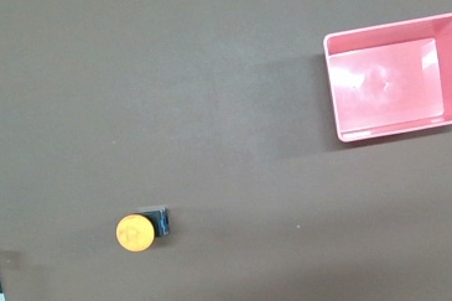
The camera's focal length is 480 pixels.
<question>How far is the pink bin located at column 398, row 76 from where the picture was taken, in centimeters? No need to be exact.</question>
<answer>55 centimeters</answer>
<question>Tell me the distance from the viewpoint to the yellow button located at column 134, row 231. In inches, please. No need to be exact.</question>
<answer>19 inches</answer>
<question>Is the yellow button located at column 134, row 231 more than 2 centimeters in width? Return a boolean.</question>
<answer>true</answer>
